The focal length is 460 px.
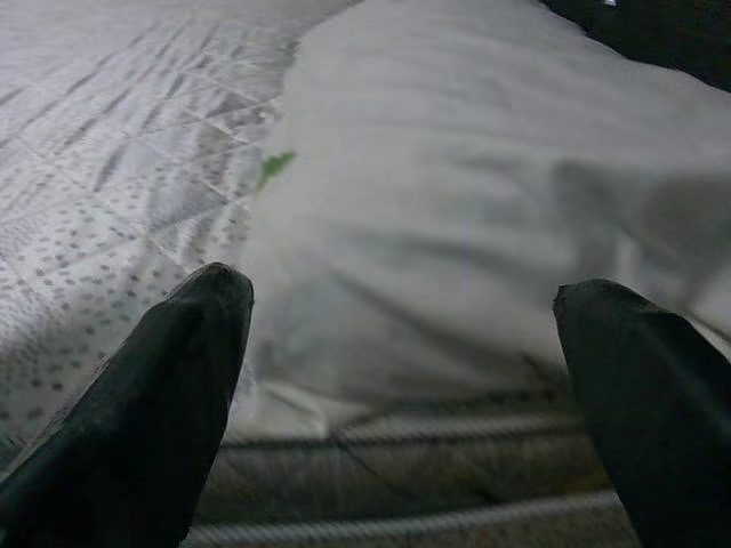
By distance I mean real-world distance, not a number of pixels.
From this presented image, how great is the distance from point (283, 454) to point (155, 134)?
1.566 feet

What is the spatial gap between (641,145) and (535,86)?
77 millimetres

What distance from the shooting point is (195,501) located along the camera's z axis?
74mm

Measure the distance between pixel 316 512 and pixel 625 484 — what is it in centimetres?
25.2

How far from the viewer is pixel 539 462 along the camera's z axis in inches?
11.42

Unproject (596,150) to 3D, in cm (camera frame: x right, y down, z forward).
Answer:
(11.4, -5.9, 22.9)

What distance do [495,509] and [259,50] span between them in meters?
0.86

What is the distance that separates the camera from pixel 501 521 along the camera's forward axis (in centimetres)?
30.7

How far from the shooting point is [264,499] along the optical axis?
283mm

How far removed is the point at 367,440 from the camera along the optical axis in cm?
27.6

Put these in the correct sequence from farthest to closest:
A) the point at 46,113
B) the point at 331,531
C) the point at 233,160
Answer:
the point at 46,113, the point at 233,160, the point at 331,531

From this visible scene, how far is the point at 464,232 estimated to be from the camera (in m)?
0.23

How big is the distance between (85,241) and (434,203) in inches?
13.33

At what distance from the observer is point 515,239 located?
0.23m

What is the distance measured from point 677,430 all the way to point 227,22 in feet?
3.87

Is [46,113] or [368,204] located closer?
[368,204]

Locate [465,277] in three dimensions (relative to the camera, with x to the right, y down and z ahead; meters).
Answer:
(0.050, 0.004, 0.233)

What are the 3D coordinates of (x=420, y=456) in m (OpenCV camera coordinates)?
(0.033, 0.112, 0.280)

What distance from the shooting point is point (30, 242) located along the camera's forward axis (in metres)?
0.41

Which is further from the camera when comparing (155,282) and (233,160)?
(233,160)

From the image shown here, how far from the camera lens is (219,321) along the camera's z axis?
0.08m

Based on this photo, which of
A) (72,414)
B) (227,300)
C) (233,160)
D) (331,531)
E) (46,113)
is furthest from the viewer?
(46,113)

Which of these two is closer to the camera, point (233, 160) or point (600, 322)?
point (600, 322)
